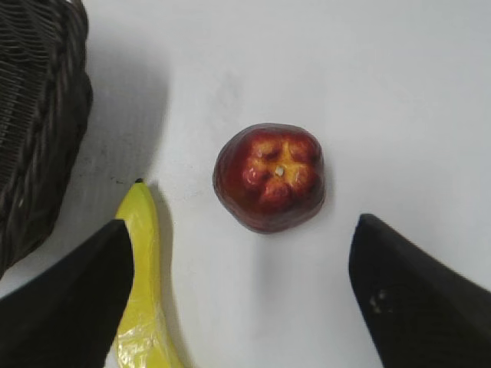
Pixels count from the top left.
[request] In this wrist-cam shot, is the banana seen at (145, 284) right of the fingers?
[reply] no
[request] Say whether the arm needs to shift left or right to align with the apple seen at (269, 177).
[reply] right
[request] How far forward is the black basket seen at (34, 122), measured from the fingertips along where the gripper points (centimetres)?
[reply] 6.4 centimetres
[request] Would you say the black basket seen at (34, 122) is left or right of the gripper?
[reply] left
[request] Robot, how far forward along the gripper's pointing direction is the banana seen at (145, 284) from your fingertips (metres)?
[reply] 0.085 metres
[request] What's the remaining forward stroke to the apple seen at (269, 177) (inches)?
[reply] 2.8 inches
